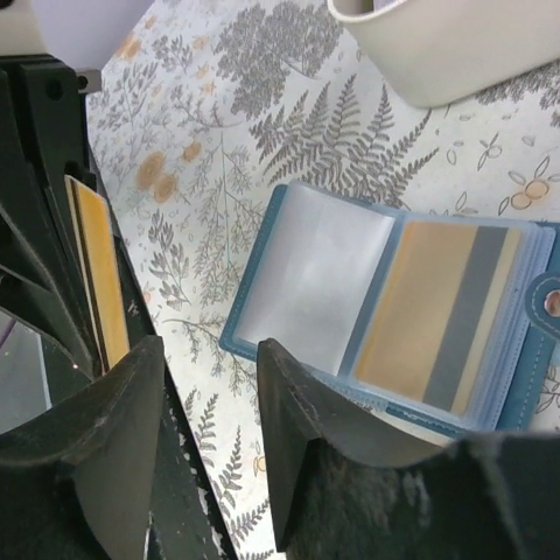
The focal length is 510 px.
1. To drag the thin dark strip at (x=490, y=236) toward the middle of the image, which side of it do you hold, right or left?
(A) right
(B) left
(B)
2. When the gripper slides sideways to push the thin dark strip at (x=490, y=236), which side of the gripper trails, left or right, from the camera's view?
(A) right
(B) left
(B)
